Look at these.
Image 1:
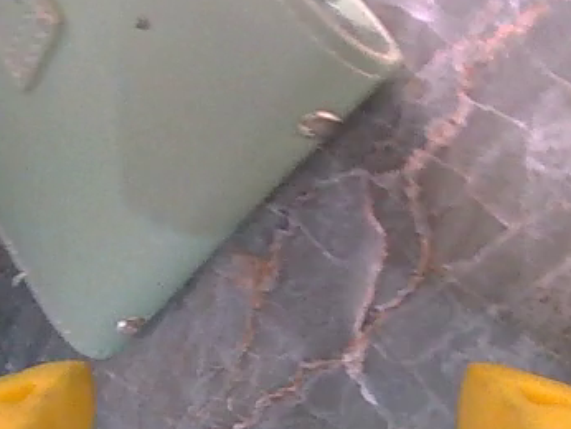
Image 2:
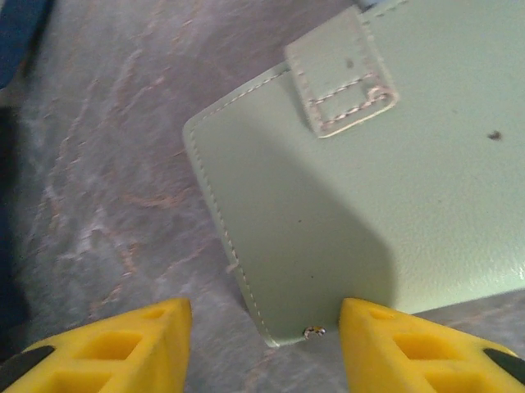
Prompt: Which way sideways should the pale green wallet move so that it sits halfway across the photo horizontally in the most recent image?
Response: left

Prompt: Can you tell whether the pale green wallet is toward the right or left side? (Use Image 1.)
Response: left

